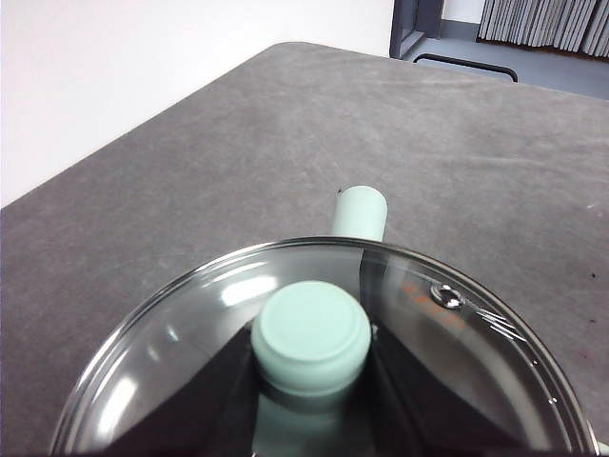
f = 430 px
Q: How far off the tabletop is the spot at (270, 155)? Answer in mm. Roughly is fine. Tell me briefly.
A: It's 0 mm up.
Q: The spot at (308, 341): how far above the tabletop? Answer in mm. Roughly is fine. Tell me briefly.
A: It's 190 mm up.
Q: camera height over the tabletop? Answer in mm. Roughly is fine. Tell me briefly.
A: It's 279 mm up.
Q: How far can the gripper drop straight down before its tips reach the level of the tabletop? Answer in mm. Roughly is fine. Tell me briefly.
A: The tips are 174 mm up.
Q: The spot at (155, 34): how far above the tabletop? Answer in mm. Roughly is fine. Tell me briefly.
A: Its height is 93 mm.
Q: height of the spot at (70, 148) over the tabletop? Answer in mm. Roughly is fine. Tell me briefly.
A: It's 17 mm up.
